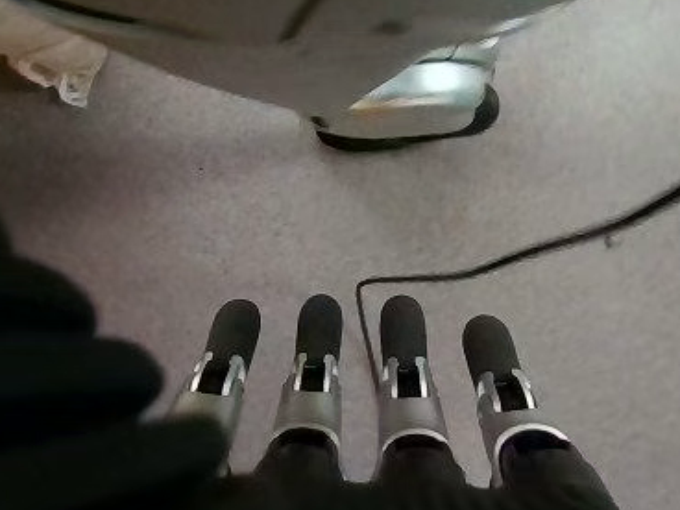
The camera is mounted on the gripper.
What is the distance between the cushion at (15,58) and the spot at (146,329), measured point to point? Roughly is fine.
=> 0.33 meters
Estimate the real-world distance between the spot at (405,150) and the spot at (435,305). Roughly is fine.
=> 0.18 meters
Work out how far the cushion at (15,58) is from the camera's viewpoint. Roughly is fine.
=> 0.60 meters
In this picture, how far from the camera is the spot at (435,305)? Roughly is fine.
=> 0.67 meters
